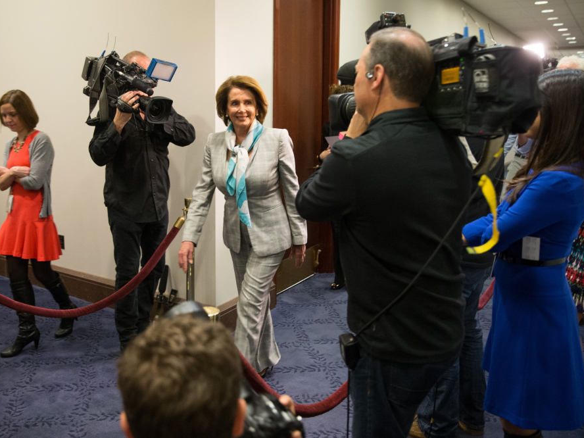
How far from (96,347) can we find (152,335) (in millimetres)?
2623

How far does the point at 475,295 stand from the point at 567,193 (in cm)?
69

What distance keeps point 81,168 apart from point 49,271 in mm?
987

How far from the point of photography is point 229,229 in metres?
2.58

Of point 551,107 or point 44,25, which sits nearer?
point 551,107

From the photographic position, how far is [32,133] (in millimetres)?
3130

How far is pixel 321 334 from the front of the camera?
10.8 feet

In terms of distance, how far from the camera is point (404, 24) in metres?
1.38

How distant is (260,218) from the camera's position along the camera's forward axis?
2.52 metres

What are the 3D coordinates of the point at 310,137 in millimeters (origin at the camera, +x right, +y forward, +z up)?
(171, 4407, 746)

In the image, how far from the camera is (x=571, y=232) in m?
1.56

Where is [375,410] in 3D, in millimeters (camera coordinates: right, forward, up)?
(215, 1249, -493)

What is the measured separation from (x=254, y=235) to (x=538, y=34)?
12.6 metres

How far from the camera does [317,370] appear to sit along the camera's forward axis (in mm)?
2802

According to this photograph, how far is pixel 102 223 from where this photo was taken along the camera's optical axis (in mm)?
3743

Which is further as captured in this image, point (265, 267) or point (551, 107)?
point (265, 267)

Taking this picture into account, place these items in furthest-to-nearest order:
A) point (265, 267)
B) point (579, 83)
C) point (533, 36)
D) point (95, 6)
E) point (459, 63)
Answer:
point (533, 36), point (95, 6), point (265, 267), point (579, 83), point (459, 63)

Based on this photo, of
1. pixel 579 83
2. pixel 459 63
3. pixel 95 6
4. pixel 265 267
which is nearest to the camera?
pixel 459 63

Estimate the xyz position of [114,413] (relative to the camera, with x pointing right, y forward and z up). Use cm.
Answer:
(-87, 237, -96)

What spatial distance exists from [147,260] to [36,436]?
3.94ft

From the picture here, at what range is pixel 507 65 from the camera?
107 cm

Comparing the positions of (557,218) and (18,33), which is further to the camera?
(18,33)

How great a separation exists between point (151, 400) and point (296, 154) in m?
3.64
